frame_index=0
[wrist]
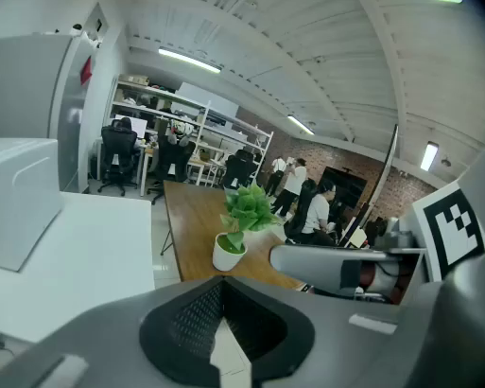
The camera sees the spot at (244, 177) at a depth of 2.59 meters.
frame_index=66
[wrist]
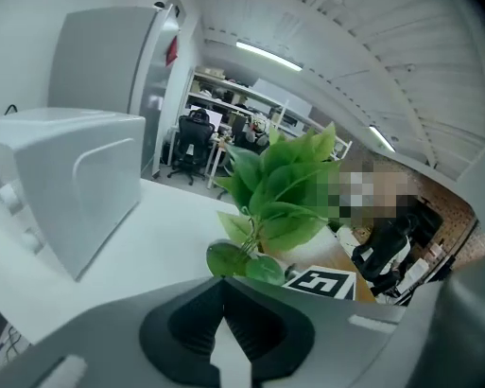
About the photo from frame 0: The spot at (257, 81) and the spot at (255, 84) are 0.22 meters apart.
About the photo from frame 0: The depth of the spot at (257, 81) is 3.07 meters.
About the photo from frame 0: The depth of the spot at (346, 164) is 3.84 meters.
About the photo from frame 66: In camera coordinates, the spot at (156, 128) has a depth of 0.86 meters.
